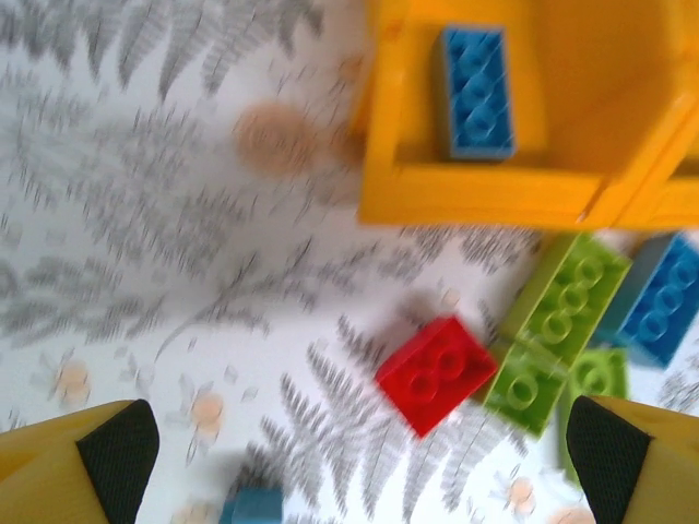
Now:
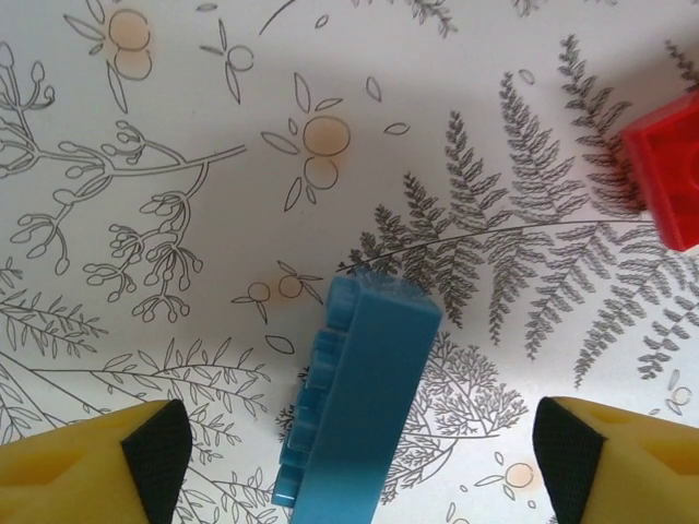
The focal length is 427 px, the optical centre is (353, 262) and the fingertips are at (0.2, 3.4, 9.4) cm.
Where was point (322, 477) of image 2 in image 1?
out of view
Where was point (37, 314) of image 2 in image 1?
out of view
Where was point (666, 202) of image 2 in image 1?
[402, 412]
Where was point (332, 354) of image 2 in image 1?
out of view
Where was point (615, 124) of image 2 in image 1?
[381, 357]
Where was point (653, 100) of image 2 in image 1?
[398, 341]
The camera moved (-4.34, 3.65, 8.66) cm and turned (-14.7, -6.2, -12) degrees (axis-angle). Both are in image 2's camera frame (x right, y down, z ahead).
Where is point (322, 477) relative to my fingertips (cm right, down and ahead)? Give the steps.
Match in image 1: out of view, so can't triangulate
Depth by eye ≈ 9.9 cm
Right of the camera = (x - centre x) × depth / focal length = (322 - 353) × 9.9 / 427 = -0.7 cm
Down from the camera = (y - centre y) × depth / focal length = (477 - 262) × 9.9 / 427 = 5.0 cm
From the fingertips = (right, down, depth) - fingertips = (-0.7, 5.0, 9.9) - (0.2, 3.4, 9.4) = (-0.9, 1.6, 0.5) cm
Would closing now pinch that exact spot? maybe
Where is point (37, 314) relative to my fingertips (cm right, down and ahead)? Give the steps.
Match in image 1: out of view, so can't triangulate
Depth by eye ≈ 12.0 cm
Right of the camera = (x - centre x) × depth / focal length = (37 - 353) × 12.0 / 427 = -8.9 cm
Down from the camera = (y - centre y) × depth / focal length = (314 - 262) × 12.0 / 427 = 1.5 cm
From the fingertips = (right, down, depth) - fingertips = (-8.9, 1.5, 12.0) - (0.2, 3.4, 9.4) = (-9.1, -1.9, 2.6) cm
Would closing now pinch that exact spot? no
